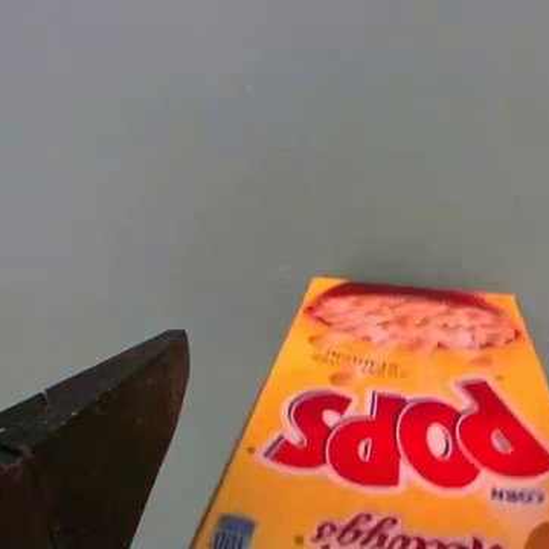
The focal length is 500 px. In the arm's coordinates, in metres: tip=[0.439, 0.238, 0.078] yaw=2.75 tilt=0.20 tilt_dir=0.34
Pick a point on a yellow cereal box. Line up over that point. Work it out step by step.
Yellow cereal box: pixel (426, 421)
Spot straight below the gripper: (399, 226)
Offset right in the picture ≈ 0.010 m
Offset up in the picture ≈ -0.014 m
Picture right, in the arm's axes = (cos(yaw), sin(yaw)) = (cos(2.75), sin(2.75)) = (-0.924, 0.382)
Picture up, in the arm's axes = (-sin(yaw), cos(yaw)) = (-0.382, -0.924)
Move = offset right × picture right + offset up × picture up = 0.010 × (-0.924, 0.382) + (-0.014) × (-0.382, -0.924) = (-0.004, 0.017) m
Target = tip + move = (0.439, 0.238) + (-0.004, 0.017) = (0.435, 0.255) m
Distance to move = √((-0.004)² + 0.017²) = 0.017 m
Lined up before the move (within 0.02 m)? 0.017 < 0.02, so yes
